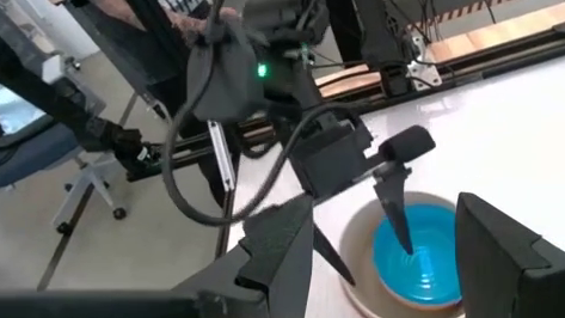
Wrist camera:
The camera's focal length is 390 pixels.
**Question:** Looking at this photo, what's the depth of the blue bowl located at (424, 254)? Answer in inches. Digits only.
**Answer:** 17.7

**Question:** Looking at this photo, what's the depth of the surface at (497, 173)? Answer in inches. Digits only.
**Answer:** 22.5

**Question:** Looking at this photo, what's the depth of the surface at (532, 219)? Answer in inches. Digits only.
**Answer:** 19.8

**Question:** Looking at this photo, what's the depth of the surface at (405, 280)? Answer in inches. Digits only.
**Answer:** 16.9

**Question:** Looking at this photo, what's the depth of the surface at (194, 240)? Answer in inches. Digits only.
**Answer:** 75.3

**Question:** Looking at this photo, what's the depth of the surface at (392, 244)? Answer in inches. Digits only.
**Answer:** 17.9

